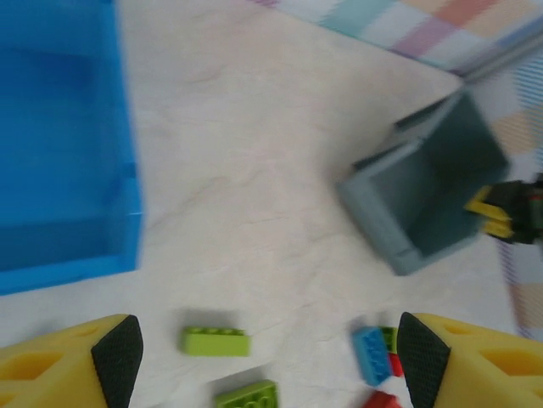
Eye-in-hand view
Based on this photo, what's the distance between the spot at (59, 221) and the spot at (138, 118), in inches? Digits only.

5.2

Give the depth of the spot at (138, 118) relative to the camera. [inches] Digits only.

13.9

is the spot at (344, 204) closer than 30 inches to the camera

yes

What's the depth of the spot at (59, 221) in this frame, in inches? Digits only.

11.6

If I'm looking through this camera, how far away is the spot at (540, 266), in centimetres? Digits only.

65.7

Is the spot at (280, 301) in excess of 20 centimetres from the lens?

yes

